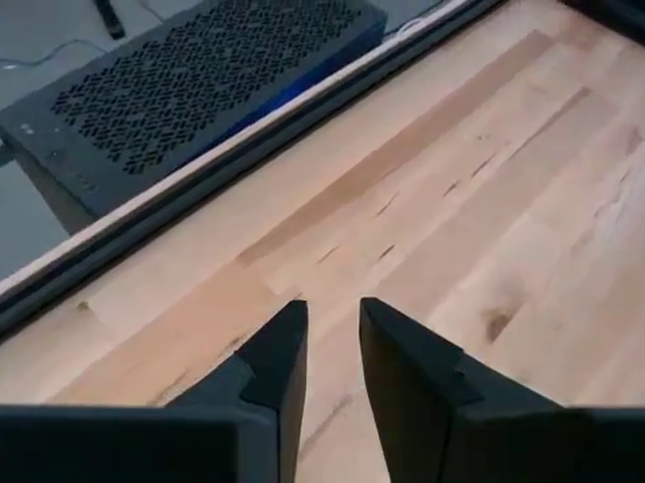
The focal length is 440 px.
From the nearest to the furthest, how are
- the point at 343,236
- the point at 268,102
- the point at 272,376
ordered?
the point at 272,376 → the point at 343,236 → the point at 268,102

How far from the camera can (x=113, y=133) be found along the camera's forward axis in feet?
1.830

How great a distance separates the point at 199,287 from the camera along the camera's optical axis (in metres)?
0.311

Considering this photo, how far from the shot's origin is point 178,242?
327 mm

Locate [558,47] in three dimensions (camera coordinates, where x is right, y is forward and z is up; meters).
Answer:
(0.268, 0.512, 0.222)

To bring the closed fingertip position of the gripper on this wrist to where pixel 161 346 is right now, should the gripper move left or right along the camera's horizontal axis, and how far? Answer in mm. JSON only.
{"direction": "left", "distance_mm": 112}

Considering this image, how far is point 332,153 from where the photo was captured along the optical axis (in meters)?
0.391

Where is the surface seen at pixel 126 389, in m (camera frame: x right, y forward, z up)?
(-0.125, 0.270, -0.095)

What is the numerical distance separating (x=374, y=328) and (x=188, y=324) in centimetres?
23.6

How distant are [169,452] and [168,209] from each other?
31.1 centimetres

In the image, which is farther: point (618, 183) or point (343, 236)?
point (618, 183)

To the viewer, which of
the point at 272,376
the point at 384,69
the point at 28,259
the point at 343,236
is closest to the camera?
the point at 272,376

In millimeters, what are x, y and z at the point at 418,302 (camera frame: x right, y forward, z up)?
(71, 327, -45)

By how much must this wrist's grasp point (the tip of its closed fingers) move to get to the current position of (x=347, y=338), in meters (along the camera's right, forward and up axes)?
(0.013, 0.196, -0.048)

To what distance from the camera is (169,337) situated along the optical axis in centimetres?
29.0

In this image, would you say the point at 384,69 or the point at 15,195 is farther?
the point at 15,195

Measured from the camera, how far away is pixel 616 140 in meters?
0.444

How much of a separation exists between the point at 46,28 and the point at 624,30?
1.727m

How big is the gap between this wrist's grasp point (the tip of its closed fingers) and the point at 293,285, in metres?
0.214

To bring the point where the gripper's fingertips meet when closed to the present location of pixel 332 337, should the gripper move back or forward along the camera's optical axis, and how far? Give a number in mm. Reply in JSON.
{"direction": "forward", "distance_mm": 195}

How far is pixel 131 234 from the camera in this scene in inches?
12.23

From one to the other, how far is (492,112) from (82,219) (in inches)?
18.74

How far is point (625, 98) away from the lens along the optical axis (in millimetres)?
479

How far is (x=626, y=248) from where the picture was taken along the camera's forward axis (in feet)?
1.240

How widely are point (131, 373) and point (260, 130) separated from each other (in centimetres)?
21.7

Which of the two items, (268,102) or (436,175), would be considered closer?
(436,175)

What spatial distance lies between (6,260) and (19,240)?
0.062 m
